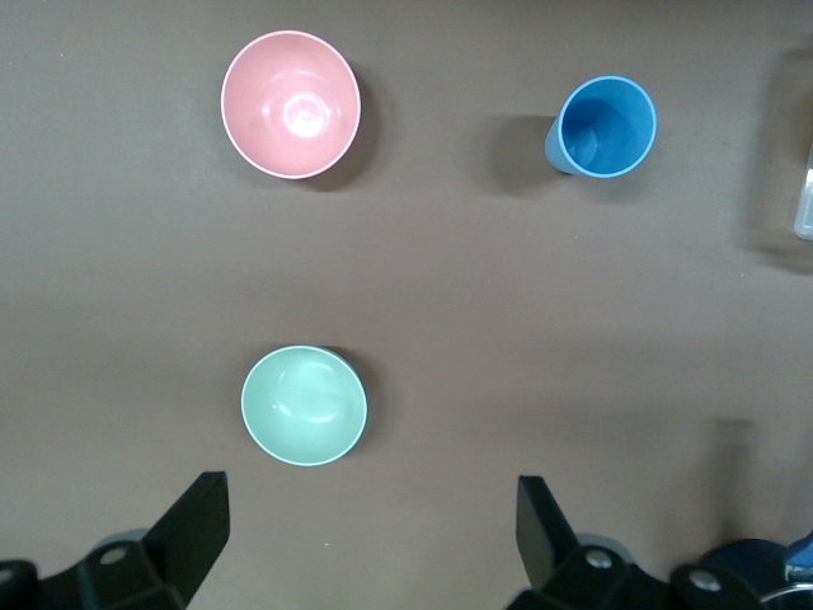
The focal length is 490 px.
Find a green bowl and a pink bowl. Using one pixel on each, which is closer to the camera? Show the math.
Green bowl: at (302, 393), depth ≈ 57.1 cm
Pink bowl: at (288, 98), depth ≈ 51.4 cm
Comparison: 51.4 < 57.1
Closer to the camera: pink bowl
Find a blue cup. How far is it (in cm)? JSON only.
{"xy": [605, 126], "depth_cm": 48.5}
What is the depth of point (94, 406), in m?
0.588
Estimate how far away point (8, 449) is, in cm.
60.2
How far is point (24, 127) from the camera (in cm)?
53.6
